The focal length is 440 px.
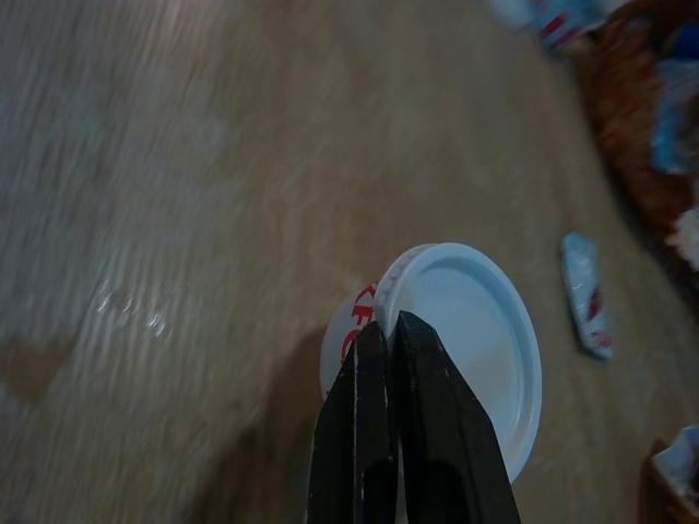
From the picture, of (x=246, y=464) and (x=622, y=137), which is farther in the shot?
(x=622, y=137)

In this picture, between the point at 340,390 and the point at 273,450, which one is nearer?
the point at 340,390

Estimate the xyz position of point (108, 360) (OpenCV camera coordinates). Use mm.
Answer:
(-74, 31, 134)

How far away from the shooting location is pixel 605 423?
0.294 metres

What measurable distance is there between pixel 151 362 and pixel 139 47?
0.410ft

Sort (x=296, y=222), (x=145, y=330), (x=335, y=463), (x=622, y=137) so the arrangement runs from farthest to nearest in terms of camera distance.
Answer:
1. (x=622, y=137)
2. (x=296, y=222)
3. (x=145, y=330)
4. (x=335, y=463)

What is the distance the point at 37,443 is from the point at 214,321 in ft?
0.195

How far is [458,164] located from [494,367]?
0.580 ft

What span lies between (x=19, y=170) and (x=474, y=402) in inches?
5.79

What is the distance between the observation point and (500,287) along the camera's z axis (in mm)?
140

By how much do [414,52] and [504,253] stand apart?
149 millimetres

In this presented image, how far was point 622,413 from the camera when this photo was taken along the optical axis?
0.310m

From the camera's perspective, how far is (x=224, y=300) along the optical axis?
6.38 inches

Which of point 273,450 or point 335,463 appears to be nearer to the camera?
point 335,463

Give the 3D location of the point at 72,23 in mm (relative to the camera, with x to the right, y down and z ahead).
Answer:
(-103, -88, 163)

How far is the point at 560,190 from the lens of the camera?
1.197ft

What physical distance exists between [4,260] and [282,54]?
0.156m

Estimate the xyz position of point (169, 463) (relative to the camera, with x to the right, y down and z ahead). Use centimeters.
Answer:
(-5.5, 6.2, 13.5)

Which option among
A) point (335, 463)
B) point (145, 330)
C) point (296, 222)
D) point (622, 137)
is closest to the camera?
point (335, 463)

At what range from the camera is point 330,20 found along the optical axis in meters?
0.257

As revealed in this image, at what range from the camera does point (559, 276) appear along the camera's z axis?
316mm

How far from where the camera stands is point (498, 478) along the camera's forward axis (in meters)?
0.066

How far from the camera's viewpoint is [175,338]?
14.7 cm
